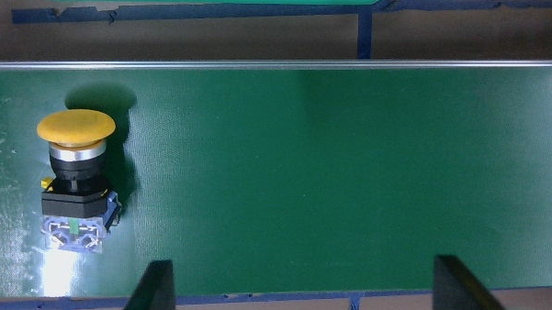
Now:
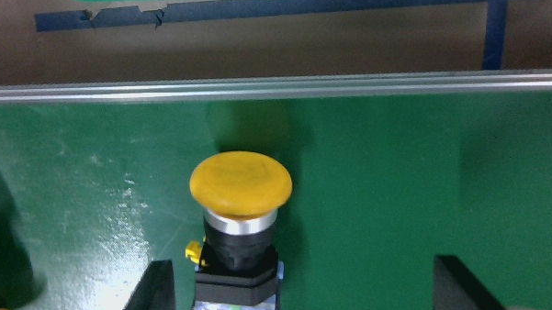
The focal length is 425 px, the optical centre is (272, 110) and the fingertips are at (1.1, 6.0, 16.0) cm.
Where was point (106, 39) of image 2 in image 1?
[68, 31]
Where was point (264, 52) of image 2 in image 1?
[192, 45]
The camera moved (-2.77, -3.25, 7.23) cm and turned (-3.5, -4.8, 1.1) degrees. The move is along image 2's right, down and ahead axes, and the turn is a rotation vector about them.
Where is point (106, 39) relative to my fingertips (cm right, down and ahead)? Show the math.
Match in image 1: (68, 31)
Lens distortion: small
Without the rotation = (68, 31) rotated by (3.5, 4.8, -1.1) degrees = (106, 11)
Parallax in y = 11 - 39 = -28 px
Pixels from centre = 11 - 110 = -99 px
Depth = (focal length * move down - pixels from centre * move ahead) / parallax = (425 * (-3.25) - (-99) * 7.23) / (-28) = (-1381.25 - (-715.77)) / (-28) = -665.48 / (-28) = 23.8 cm
Right of the camera = (x - centre x) * depth / focal length = (106 - 272) * 23.8 / 425 = -9.3 cm
Down from the camera = (y - centre y) * depth / focal length = (39 - 110) * 23.8 / 425 = -4.0 cm
Offset = (right, down, depth) - fingertips = (-9.3, -4.0, 23.8) - (1.1, 6.0, 16.0) = (-10.4, -10.0, 7.8) cm
Would closing now pinch that exact spot? no
